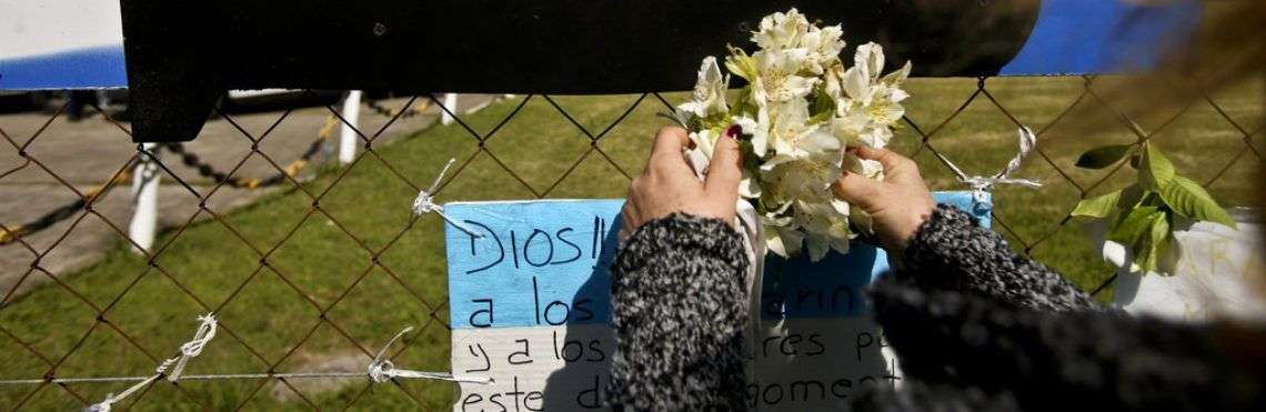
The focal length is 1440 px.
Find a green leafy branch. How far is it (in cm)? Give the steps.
Position in the image: (1147, 202)
Opposite edges: (1077, 167), (1235, 227)
Size in pixels = √((1235 − 1077)² + (227 − 167)²) = 169 px
Actual size ≈ 12.9 cm
Depth = focal length × actual size / size in pixels = 1440 × 12.9 / 169 = 109.9 cm
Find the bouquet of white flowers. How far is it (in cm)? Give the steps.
Position in the image: (797, 126)
Opposite edges: (787, 11), (811, 258)
Size in pixels = √((811 − 787)² + (258 − 11)²) = 248 px
Actual size ≈ 16.6 cm
Depth = focal length × actual size / size in pixels = 1440 × 16.6 / 248 = 96.4 cm
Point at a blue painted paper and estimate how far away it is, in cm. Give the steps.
Position in the image: (581, 257)
Opposite edges: (449, 264), (987, 222)
Size in pixels = √((987 − 449)² + (264 − 222)²) = 540 px
Actual size ≈ 42.3 cm
Depth = focal length × actual size / size in pixels = 1440 × 42.3 / 540 = 112.8 cm
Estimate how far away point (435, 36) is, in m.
1.06
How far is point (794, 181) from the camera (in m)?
0.97
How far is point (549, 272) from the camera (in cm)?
112.4
